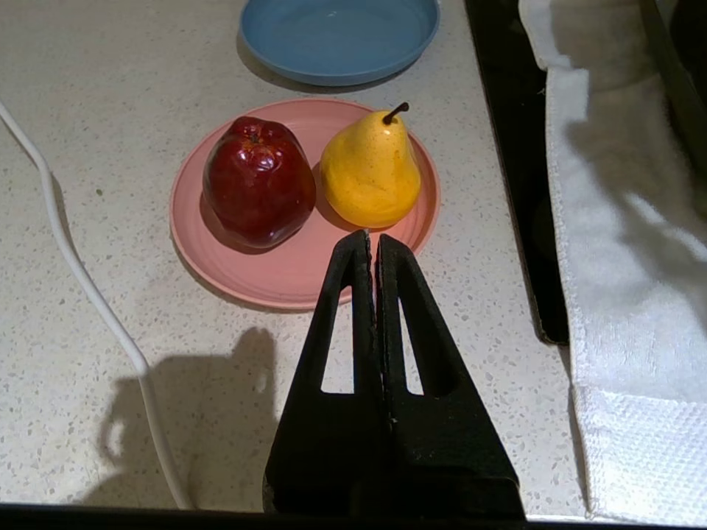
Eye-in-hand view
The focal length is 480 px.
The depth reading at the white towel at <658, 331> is 305 millimeters.
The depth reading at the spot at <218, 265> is 326 millimeters.
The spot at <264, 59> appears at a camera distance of 435 millimeters.
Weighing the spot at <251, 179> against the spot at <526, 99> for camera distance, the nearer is the spot at <251, 179>.
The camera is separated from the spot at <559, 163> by 386 millimeters.
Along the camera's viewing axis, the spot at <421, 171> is 377 millimeters out.
